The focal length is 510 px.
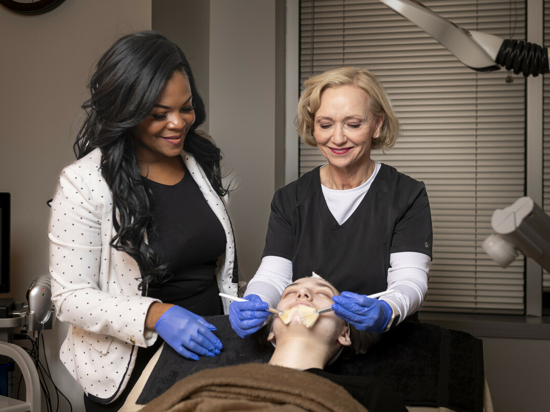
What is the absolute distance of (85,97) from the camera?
81.1 inches

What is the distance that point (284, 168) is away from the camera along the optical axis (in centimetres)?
273

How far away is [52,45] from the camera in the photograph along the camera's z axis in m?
2.06

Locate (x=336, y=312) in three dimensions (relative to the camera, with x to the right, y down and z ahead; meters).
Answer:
(0.14, 0.24, 1.16)

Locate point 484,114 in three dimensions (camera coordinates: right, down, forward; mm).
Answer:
(1055, -464, 2600)

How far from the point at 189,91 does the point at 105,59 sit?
22 cm

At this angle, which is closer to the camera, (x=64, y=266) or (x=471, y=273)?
(x=64, y=266)

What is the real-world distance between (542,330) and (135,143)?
2.04 m

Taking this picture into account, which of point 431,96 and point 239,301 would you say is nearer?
point 239,301

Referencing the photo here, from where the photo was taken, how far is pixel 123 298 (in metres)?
1.24

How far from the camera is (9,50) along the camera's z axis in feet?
6.78

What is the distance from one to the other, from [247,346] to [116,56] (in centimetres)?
81

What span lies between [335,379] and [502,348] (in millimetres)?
1678

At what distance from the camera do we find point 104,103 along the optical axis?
1.25 metres

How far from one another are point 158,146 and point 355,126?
0.52 meters

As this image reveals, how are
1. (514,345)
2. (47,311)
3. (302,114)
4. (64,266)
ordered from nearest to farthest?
(64,266) < (302,114) < (47,311) < (514,345)

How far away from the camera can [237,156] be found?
102 inches

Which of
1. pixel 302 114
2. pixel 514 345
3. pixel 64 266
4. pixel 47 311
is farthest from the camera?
pixel 514 345

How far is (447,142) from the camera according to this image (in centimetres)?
263

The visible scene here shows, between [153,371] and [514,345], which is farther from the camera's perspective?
[514,345]

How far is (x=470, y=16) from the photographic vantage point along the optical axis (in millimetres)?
2596

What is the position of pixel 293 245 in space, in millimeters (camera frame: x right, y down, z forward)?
(52, 115, 1495)

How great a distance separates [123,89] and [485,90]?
78.8 inches
